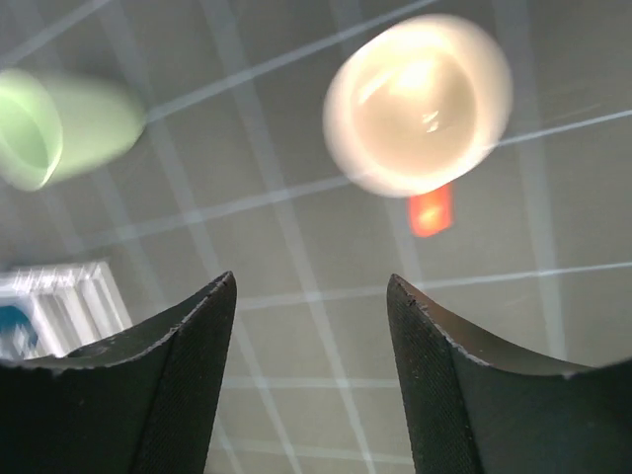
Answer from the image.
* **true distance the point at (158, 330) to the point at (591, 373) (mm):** 84
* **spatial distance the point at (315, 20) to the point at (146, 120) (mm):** 200
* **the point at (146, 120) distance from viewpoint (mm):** 387
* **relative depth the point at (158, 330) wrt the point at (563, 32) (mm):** -155
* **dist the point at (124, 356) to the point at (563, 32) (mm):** 303
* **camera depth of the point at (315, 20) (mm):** 296
